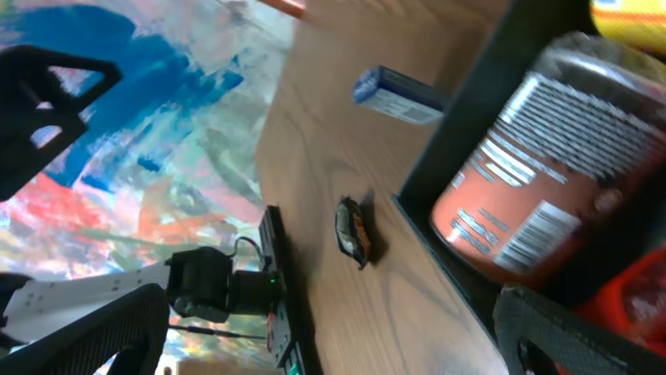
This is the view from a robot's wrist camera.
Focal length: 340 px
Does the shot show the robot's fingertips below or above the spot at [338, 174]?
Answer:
Below.
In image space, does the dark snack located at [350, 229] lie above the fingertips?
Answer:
Yes.
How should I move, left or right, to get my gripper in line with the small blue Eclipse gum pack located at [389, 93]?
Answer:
Right.
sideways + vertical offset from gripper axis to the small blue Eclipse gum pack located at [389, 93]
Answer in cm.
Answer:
Right by 4.6 centimetres, then up by 2.7 centimetres.
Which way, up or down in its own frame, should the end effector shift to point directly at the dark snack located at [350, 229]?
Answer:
Down.
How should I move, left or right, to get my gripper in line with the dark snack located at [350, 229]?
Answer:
Right.
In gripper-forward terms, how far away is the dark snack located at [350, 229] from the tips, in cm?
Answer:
22.9 centimetres.
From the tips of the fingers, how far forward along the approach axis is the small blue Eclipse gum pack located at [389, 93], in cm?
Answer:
20.2 centimetres.
